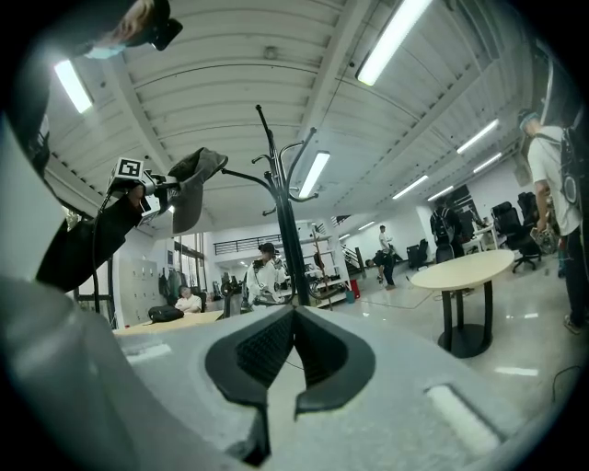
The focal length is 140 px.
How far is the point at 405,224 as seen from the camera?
413.1 centimetres

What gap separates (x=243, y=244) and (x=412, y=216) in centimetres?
581.7

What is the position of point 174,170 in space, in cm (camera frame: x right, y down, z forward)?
(-36.5, -20.0, 30.9)

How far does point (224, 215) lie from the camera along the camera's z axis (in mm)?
3375

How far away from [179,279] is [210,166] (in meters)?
4.723

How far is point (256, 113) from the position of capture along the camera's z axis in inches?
49.57

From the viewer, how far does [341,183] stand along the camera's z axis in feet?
10.276

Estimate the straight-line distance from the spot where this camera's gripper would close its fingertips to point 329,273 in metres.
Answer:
3.926

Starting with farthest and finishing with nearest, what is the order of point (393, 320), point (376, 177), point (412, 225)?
point (412, 225)
point (376, 177)
point (393, 320)

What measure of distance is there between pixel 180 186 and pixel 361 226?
479.4 cm

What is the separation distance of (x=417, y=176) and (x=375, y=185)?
146.1cm

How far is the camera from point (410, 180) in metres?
3.312

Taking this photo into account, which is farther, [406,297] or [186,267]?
[186,267]

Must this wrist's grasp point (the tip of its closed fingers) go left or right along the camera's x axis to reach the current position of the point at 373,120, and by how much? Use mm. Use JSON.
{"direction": "right", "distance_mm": 1139}

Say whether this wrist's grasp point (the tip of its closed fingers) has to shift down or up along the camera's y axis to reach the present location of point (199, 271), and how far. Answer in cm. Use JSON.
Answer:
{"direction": "down", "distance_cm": 112.0}

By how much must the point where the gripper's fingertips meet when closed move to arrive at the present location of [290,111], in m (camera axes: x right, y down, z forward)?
(-0.070, -1.569, 1.220)

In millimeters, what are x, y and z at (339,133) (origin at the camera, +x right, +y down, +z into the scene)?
(640, -1570, 1758)

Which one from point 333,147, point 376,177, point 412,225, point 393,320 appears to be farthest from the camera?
point 412,225

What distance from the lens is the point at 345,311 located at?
8.512ft

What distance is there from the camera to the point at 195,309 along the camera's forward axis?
5.931 feet

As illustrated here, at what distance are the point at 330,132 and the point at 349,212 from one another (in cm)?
291.5

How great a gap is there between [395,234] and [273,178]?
17.175 feet

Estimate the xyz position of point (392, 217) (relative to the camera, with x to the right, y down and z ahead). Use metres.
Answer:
(3.419, -0.715, 4.348)

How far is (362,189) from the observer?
136.62 inches

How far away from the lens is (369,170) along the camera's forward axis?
2.784 m

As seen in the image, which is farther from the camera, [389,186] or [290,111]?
[389,186]
